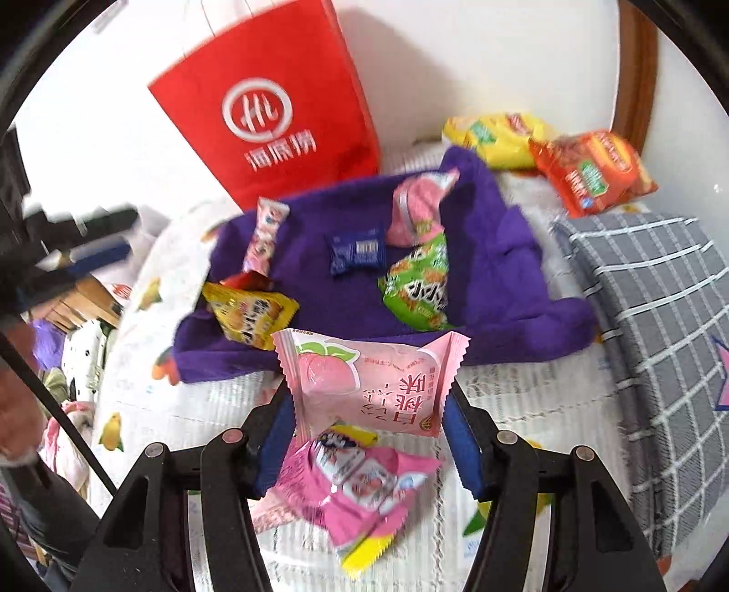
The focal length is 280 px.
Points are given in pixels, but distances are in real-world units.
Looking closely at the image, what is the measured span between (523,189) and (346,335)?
271 millimetres

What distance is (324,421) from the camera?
11.3 cm

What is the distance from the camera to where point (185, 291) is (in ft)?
1.118

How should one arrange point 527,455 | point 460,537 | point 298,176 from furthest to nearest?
point 298,176
point 460,537
point 527,455

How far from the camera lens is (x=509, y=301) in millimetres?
202

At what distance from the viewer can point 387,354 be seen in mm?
112

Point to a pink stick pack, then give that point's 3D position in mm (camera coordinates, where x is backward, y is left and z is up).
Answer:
(264, 237), at (-294, 119, 82)

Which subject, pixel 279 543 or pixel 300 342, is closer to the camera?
pixel 300 342

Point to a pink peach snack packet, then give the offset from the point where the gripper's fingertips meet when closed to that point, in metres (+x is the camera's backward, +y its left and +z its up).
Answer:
(365, 378), offset (0.018, 0.003, 0.009)

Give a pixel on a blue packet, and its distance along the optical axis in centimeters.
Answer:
(358, 253), 26.1 centimeters

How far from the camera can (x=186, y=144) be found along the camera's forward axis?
360 millimetres

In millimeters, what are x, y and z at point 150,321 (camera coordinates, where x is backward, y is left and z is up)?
(-335, 338, -17)

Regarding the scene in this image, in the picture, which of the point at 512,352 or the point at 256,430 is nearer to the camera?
the point at 256,430

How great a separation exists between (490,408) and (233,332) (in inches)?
8.46

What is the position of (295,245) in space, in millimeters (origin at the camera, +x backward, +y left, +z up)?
(-315, 88, 75)

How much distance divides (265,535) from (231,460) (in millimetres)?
174

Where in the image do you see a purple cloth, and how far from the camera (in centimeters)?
[492,255], 22.9 centimeters

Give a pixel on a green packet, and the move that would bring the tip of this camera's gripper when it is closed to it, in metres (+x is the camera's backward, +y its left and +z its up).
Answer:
[419,292], offset (-0.057, -0.032, 0.049)

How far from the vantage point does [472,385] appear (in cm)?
19.1

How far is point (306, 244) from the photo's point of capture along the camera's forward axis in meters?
0.309

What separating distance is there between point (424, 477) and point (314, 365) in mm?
120

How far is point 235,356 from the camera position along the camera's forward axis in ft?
0.709

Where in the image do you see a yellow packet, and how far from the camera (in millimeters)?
(248,314), 224 millimeters
